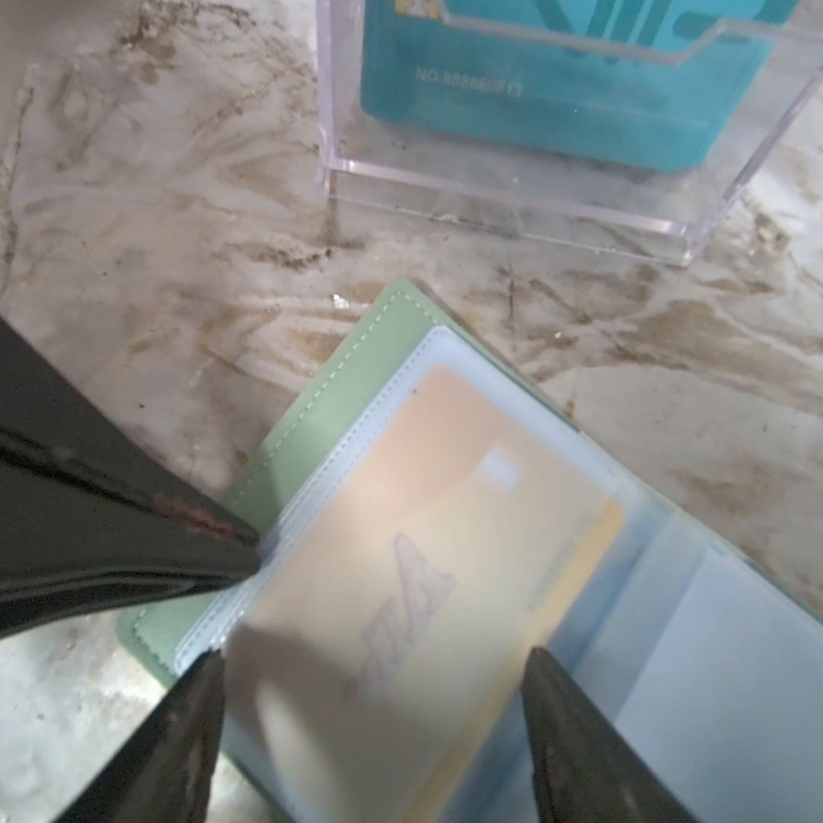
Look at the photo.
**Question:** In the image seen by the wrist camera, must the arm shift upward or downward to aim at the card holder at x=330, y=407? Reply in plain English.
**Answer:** In image space, the end effector points at the card holder at x=330, y=407 after moving up.

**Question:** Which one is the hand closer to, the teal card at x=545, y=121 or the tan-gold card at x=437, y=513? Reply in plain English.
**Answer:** Given the teal card at x=545, y=121 and the tan-gold card at x=437, y=513, the closer one to the gripper is the tan-gold card.

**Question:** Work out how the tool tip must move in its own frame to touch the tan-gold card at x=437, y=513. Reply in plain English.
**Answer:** Using the gripper's own axes, the move from the fingertips to the tan-gold card at x=437, y=513 is 15mm right, 21mm up and 20mm forward.

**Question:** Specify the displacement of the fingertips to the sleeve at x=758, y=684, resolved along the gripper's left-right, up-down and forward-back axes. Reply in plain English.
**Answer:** The arm brings its fingertips to the sleeve at x=758, y=684 by translating the gripper 80mm right, 3mm down and 2mm back.

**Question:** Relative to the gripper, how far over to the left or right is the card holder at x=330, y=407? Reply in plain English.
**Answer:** Lining my fingers up with the card holder at x=330, y=407 takes a sideways move of 9mm left.

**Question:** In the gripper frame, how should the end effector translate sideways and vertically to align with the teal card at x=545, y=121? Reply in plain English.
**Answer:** In the gripper's frame, pointing the fingers straight at the teal card at x=545, y=121 calls for a shift of 46mm right and 95mm up.

